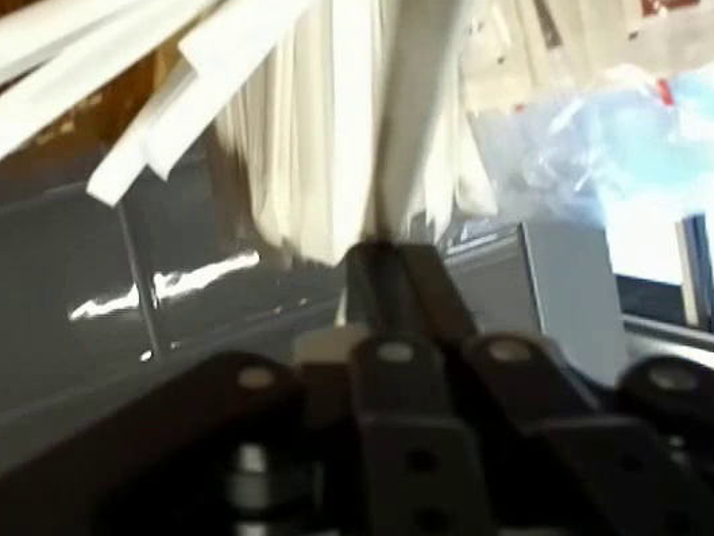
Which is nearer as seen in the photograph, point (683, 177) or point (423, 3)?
point (423, 3)

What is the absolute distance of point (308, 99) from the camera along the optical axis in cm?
33.1

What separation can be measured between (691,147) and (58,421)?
12.99 inches

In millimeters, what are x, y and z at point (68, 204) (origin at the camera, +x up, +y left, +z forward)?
(32, 148, 493)

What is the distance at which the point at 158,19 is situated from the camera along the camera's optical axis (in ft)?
0.842

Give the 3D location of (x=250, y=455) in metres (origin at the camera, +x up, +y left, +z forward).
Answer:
(-0.022, 0.013, 0.118)

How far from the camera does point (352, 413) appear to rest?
0.113 meters

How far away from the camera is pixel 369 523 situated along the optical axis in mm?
91

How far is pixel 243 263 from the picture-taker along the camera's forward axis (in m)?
0.547

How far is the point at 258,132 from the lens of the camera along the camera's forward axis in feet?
1.150

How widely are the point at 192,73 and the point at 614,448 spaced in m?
0.195

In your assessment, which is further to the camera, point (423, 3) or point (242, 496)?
point (423, 3)

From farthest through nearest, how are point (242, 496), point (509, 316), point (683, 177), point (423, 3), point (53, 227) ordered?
point (509, 316)
point (53, 227)
point (683, 177)
point (423, 3)
point (242, 496)

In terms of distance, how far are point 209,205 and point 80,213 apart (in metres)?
0.072

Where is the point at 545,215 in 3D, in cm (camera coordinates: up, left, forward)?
(2.0, -7.0, 38.9)

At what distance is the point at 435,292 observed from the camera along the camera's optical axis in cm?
15.3

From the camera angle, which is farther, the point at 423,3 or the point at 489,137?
the point at 489,137

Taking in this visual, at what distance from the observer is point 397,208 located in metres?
0.169

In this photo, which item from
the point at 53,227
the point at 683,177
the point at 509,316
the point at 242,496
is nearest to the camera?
the point at 242,496

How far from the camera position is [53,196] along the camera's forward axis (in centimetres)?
48.8

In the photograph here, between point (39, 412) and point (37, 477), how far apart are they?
0.428 m

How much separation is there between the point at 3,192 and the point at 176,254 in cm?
9.9

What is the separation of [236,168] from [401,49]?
0.238 metres
